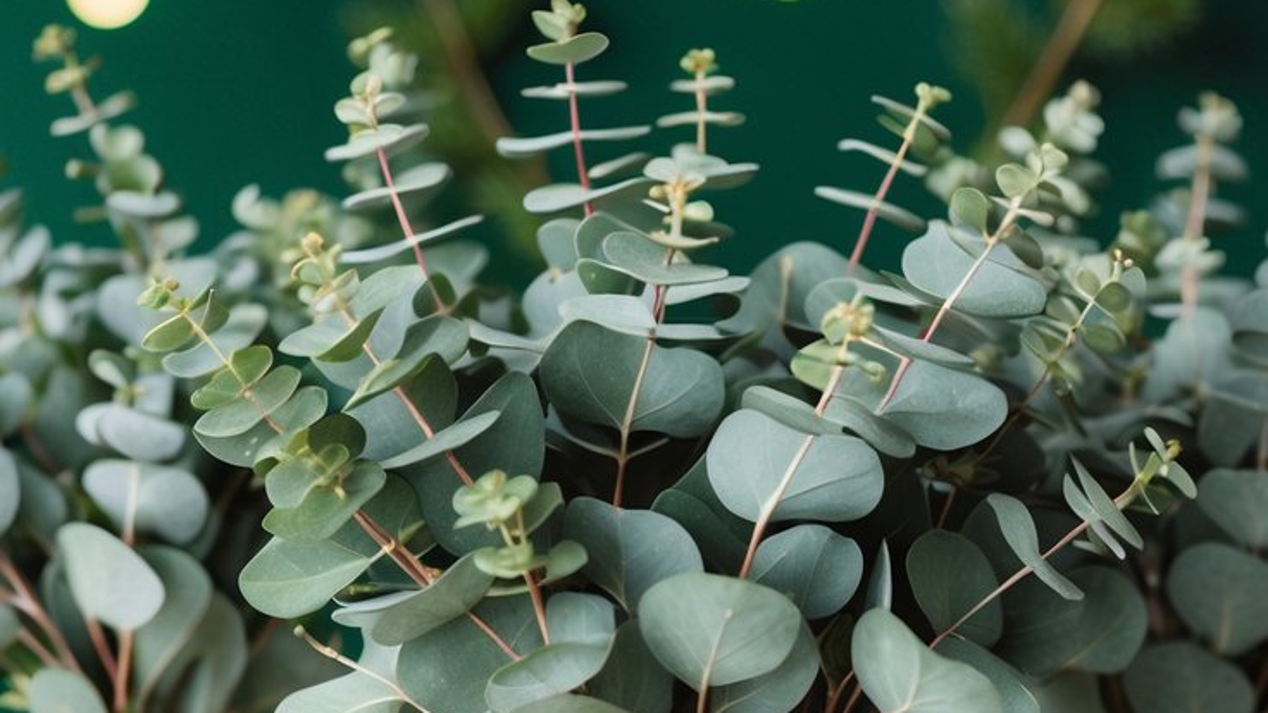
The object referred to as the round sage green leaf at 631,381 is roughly 5.0 cm long.
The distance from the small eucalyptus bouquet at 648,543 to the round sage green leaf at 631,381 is 4.6 cm.
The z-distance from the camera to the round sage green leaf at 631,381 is 76.4 cm.
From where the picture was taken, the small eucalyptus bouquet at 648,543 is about 74.9 cm away.
